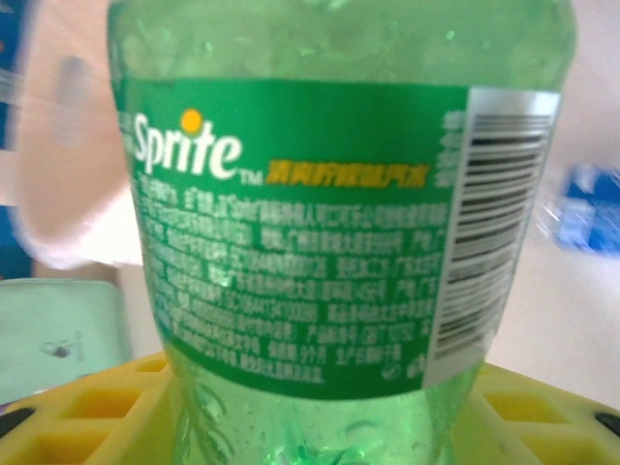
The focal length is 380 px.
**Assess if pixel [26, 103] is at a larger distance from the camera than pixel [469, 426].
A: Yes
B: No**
A: Yes

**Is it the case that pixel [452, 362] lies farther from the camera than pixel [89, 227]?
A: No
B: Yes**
A: No

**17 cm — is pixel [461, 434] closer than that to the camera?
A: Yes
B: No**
A: Yes

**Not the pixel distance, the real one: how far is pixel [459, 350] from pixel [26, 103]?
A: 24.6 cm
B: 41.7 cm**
B: 41.7 cm

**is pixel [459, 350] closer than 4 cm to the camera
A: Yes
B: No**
B: No

